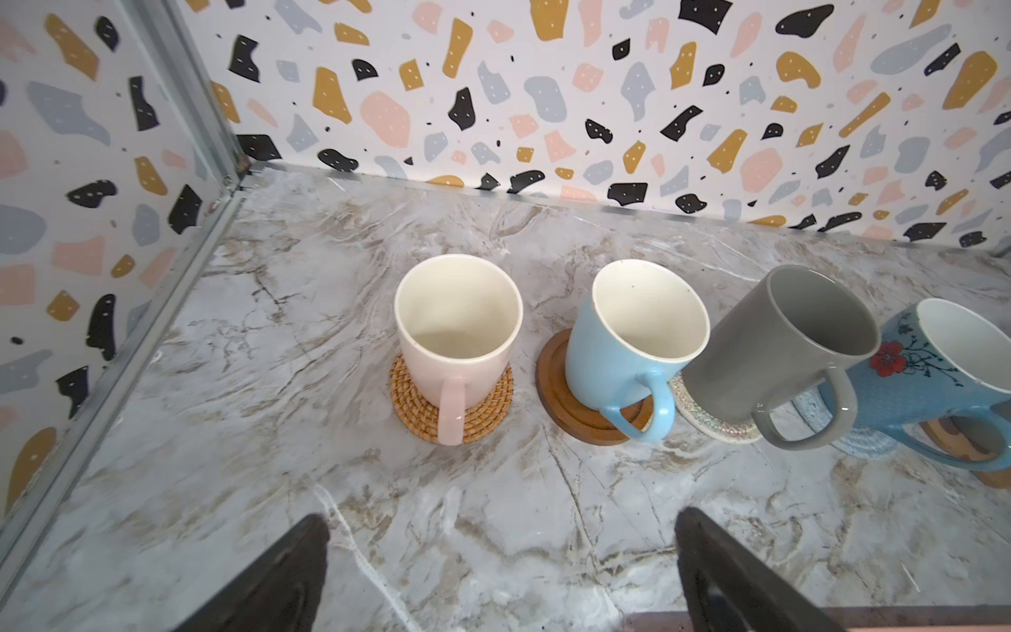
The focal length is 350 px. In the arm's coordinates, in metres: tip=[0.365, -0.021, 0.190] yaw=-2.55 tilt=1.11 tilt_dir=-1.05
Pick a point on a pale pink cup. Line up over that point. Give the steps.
Pale pink cup: at (458, 304)
Spot straight below the gripper: (459, 588)
Error right in the picture ≈ -0.015 m
Error up in the picture ≈ 0.166 m
Picture right, in the arm's axes = (cos(yaw), sin(yaw)) = (cos(-2.55), sin(-2.55)) = (-0.830, -0.558)
Picture up, in the arm's axes = (-sin(yaw), cos(yaw)) = (0.558, -0.830)
Move = error right × picture right + error up × picture up = -0.015 × (-0.830, -0.558) + 0.166 × (0.558, -0.830) = (0.105, -0.129) m
Target = tip + move = (0.365, -0.021) + (0.105, -0.129) = (0.470, -0.150) m
Length of the move = √(0.105² + (-0.129)²) = 0.166 m
Lined up to begin with (within 0.02 m)? 0.166 ≥ 0.02, so no
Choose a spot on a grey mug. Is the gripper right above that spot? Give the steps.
Grey mug: at (788, 332)
Spot straight below the gripper: (459, 588)
Error right in the picture ≈ 0.212 m
Error up in the picture ≈ 0.130 m
Picture right, in the arm's axes = (cos(yaw), sin(yaw)) = (cos(-2.55), sin(-2.55)) = (-0.830, -0.558)
Picture up, in the arm's axes = (-sin(yaw), cos(yaw)) = (0.558, -0.830)
Move = error right × picture right + error up × picture up = 0.212 × (-0.830, -0.558) + 0.130 × (0.558, -0.830) = (-0.103, -0.226) m
Target = tip + move = (0.365, -0.021) + (-0.103, -0.226) = (0.262, -0.247) m
Length of the move = √((-0.103)² + (-0.226)²) = 0.248 m
Lined up (within 0.02 m)? 0.248 ≥ 0.02, so no
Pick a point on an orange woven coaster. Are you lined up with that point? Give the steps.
Orange woven coaster: at (419, 415)
Spot straight below the gripper: (459, 588)
Error right in the picture ≈ -0.040 m
Error up in the picture ≈ 0.110 m
Picture right, in the arm's axes = (cos(yaw), sin(yaw)) = (cos(-2.55), sin(-2.55)) = (-0.830, -0.558)
Picture up, in the arm's axes = (-sin(yaw), cos(yaw)) = (0.558, -0.830)
Move = error right × picture right + error up × picture up = -0.040 × (-0.830, -0.558) + 0.110 × (0.558, -0.830) = (0.095, -0.069) m
Target = tip + move = (0.365, -0.021) + (0.095, -0.069) = (0.460, -0.090) m
Length of the move = √(0.095² + (-0.069)²) = 0.117 m
Lined up (within 0.02 m)? 0.117 ≥ 0.02, so no
